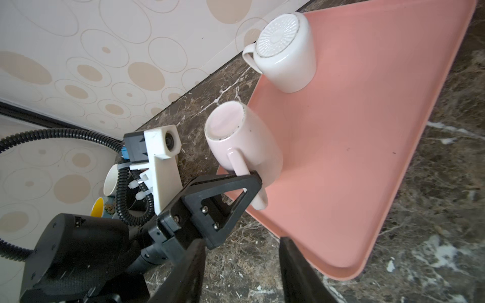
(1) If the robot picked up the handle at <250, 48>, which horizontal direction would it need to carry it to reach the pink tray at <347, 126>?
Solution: right
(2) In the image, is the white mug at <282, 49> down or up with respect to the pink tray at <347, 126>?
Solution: up
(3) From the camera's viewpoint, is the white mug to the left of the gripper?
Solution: no
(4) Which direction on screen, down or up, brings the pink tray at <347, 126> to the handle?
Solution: up
